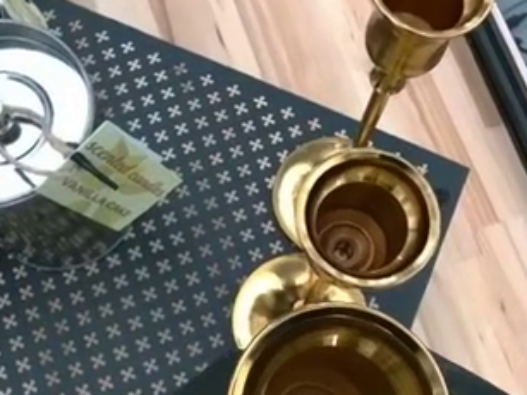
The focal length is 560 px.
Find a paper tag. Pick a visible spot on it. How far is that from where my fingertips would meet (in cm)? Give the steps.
Where the fingertips would meet: pixel (331, 372), depth ~ 10.9 cm
Paper tag: pixel (112, 181), depth ~ 20.1 cm
Forward = object depth - fingertip depth = 20.1 - 10.9 = 9.2 cm
Right of the fingertips ~ -7.0 cm
Down from the fingertips ~ -5.3 cm
Total distance = sqrt(forward**2 + right**2 + down**2) = sqrt(9.2**2 + (-7.0)**2 + (-5.3)**2) = 12.7 cm
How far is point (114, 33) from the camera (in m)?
0.314
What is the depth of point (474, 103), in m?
0.468
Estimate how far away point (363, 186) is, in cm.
13.5
